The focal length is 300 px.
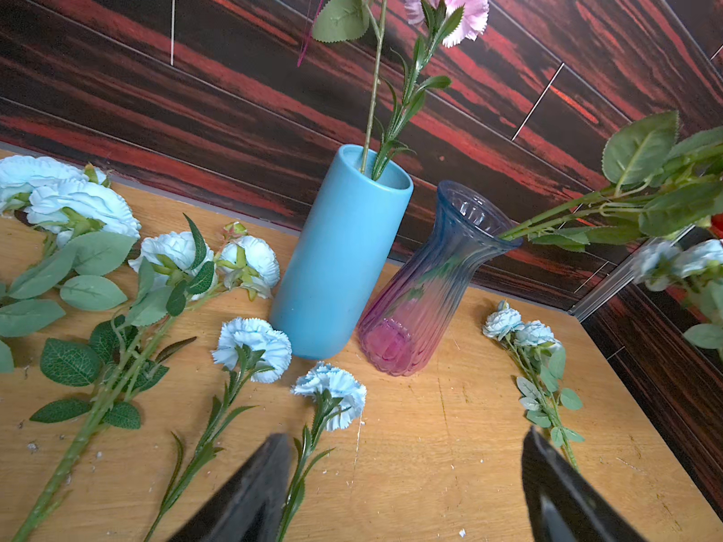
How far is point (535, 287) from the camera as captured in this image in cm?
69.0

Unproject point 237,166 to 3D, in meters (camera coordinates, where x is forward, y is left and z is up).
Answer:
(0.455, 0.171, 0.138)

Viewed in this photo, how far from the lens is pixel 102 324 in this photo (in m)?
0.29

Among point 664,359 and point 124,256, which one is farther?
point 664,359

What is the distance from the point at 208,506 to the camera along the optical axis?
69 millimetres

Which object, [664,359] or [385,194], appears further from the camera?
[664,359]

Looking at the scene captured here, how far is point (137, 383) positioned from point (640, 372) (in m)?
0.90

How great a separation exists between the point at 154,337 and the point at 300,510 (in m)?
0.19

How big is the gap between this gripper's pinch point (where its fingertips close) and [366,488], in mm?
237

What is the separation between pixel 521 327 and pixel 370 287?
330mm

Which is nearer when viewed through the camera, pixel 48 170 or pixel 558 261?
pixel 48 170

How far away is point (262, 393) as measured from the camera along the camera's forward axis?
1.028 feet

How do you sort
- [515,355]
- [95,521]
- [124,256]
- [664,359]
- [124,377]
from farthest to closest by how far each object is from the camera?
1. [664,359]
2. [515,355]
3. [124,256]
4. [124,377]
5. [95,521]

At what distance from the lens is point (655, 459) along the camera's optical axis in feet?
1.54

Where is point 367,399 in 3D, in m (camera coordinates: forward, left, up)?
(0.350, -0.010, -0.139)

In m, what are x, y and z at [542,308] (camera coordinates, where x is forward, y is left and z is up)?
(0.687, -0.441, -0.086)

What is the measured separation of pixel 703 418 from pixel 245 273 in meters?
0.85

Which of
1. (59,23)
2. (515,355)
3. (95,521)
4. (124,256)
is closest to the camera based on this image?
(95,521)

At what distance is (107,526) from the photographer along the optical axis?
0.22 meters

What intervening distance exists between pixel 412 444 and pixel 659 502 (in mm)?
435

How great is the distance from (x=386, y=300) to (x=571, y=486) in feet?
0.96

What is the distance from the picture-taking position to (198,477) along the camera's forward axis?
251 mm

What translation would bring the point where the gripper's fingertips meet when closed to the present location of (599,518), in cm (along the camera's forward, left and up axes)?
(-3.8, -3.7, 0.4)

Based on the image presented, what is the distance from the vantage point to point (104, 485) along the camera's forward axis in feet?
0.76

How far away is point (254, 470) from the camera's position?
79mm

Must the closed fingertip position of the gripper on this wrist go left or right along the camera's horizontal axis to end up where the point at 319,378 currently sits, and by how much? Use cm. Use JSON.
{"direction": "left", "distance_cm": 4.9}

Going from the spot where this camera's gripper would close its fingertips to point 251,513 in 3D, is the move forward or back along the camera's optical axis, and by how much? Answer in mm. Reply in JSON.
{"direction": "back", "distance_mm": 17}
